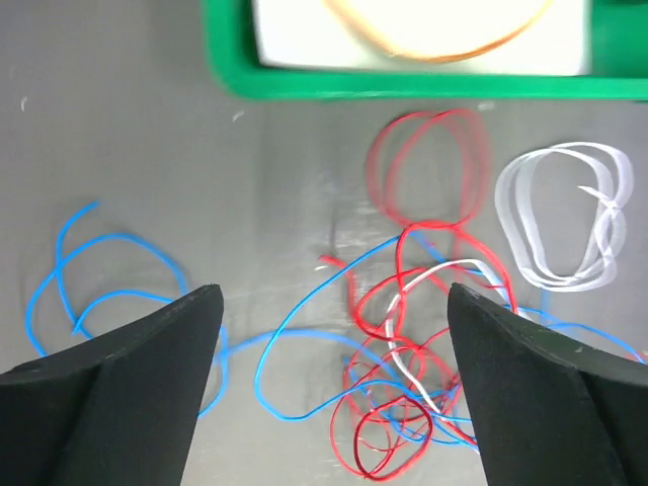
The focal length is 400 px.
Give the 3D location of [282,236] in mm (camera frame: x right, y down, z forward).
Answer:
(-29, -5, 250)

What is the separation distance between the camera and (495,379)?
0.340 feet

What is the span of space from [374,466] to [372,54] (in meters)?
0.295

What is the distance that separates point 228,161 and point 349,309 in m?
0.127

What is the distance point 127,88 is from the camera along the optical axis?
208 millimetres

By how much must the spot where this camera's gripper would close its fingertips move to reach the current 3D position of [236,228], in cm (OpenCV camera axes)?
(-5.7, -2.9, 9.1)

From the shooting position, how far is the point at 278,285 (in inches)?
10.07

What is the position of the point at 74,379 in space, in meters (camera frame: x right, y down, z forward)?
(-0.044, 0.023, 0.067)

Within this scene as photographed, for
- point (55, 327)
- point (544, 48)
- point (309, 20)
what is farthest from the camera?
point (544, 48)

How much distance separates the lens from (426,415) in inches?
12.05

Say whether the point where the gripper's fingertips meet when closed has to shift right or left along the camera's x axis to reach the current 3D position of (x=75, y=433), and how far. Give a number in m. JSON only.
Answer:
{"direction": "left", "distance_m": 0.045}

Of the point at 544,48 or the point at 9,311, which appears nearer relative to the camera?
the point at 9,311

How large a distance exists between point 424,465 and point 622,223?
0.866 feet

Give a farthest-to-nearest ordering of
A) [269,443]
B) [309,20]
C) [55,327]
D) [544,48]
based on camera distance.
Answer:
[269,443], [544,48], [55,327], [309,20]

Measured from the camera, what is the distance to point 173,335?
0.107m

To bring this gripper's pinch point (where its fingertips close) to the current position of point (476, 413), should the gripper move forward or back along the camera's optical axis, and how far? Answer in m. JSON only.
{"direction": "back", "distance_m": 0.030}

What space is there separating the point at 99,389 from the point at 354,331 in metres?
0.217

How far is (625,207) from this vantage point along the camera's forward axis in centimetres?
33.1

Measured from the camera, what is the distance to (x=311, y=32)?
20.3 centimetres

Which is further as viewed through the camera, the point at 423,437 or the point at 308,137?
the point at 423,437

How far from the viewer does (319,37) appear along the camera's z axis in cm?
20.5

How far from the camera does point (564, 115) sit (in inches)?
11.57

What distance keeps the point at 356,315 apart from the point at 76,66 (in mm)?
219

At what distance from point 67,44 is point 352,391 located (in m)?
0.273

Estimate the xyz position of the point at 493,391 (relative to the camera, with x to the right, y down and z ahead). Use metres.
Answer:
(0.044, 0.040, 0.105)

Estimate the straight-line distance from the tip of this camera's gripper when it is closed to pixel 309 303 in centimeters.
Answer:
11.8
